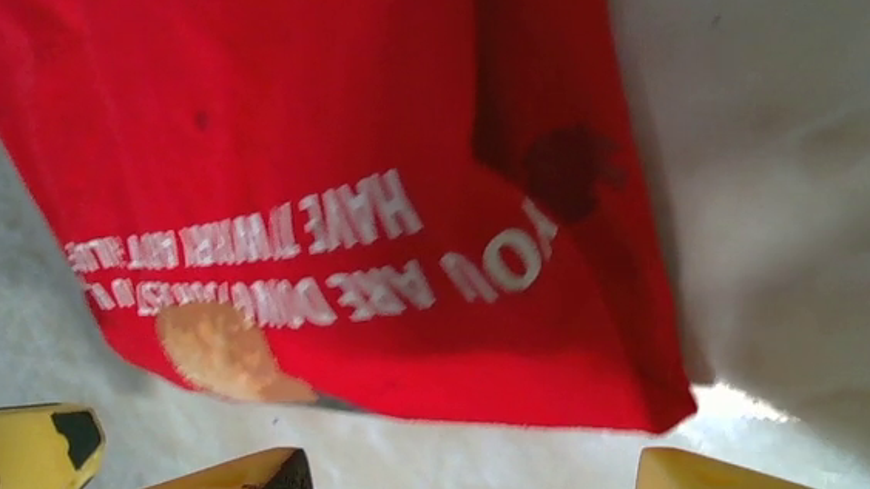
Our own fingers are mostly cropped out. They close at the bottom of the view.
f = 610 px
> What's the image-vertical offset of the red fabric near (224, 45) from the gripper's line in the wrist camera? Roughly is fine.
57 millimetres up
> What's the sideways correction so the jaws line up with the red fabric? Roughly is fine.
49 millimetres left
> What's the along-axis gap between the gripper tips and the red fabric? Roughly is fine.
56 millimetres
